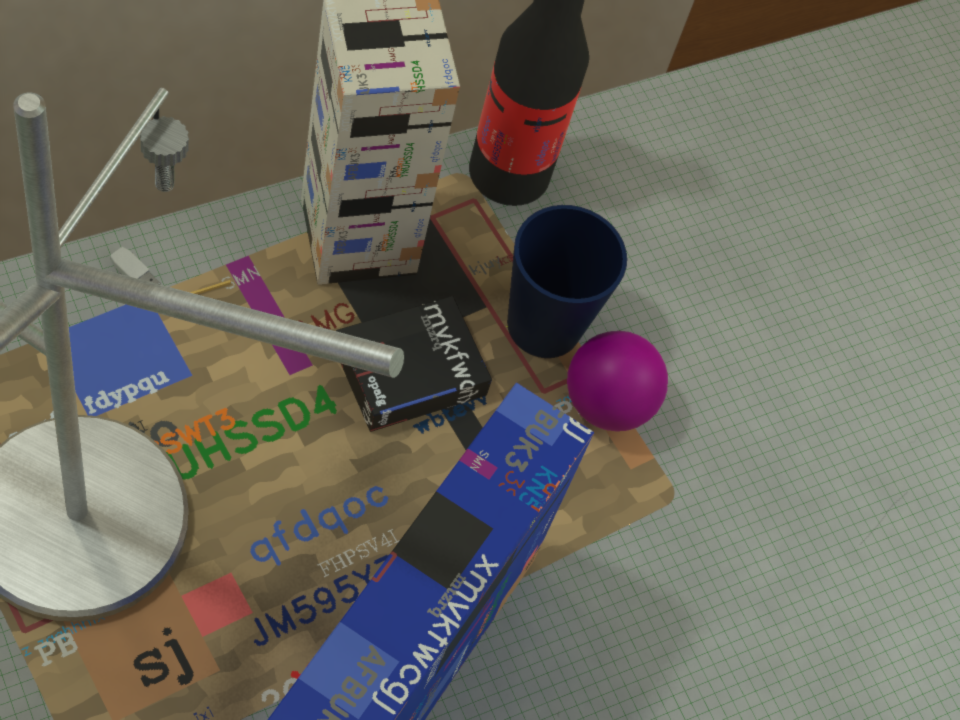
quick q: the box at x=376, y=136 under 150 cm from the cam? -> Yes.
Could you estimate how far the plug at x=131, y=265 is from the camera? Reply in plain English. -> From the look of it, the plug at x=131, y=265 is 119 cm from the camera.
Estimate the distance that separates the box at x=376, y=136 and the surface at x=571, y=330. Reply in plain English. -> The box at x=376, y=136 and the surface at x=571, y=330 are 20 cm apart.
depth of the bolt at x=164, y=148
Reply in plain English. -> From the lens, the bolt at x=164, y=148 is about 88 cm away.
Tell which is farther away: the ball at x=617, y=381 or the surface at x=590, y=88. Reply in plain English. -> When the ball at x=617, y=381 and the surface at x=590, y=88 are compared by camera distance, the farther is the surface at x=590, y=88.
